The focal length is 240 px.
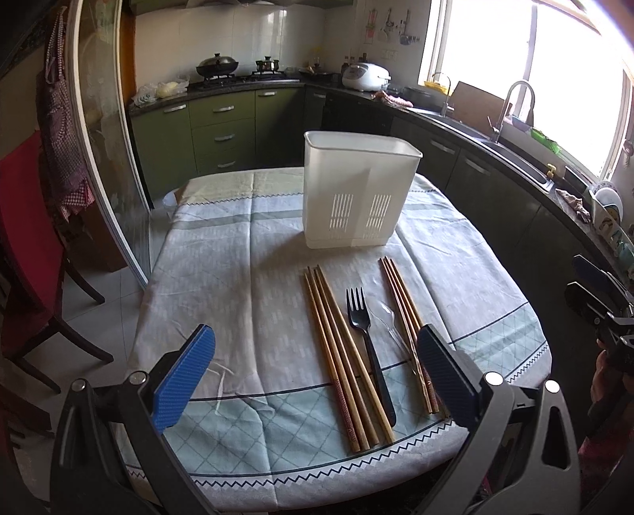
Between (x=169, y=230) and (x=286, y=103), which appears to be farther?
(x=286, y=103)

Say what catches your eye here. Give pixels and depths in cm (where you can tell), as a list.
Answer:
- table [222,277]: 31.0 cm
- white slotted holder [359,194]: 29.8 cm
- black fork [367,341]: 26.3 cm
- clear plastic spoon [390,321]

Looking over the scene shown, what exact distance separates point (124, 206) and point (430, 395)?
1277 mm

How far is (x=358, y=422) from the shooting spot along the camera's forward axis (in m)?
0.197

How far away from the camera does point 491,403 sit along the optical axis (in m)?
0.050

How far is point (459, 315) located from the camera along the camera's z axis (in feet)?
0.970

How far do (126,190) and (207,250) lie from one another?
108.9 centimetres

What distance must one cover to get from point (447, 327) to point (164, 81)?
89.46 inches

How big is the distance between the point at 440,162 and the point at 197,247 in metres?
1.021

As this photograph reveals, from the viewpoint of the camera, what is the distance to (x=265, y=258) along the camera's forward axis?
1.116 ft

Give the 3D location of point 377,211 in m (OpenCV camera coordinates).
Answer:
(0.085, -0.066, 0.324)

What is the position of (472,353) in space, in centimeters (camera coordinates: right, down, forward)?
(20.7, 12.3, 25.4)

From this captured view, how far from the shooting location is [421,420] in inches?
7.87

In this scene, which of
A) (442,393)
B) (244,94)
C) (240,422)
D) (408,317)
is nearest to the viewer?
(442,393)

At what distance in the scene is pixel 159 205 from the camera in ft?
5.142

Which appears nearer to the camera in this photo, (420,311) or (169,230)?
(420,311)

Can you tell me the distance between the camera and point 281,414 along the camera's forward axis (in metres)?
0.201

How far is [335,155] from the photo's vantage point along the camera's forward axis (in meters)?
0.251
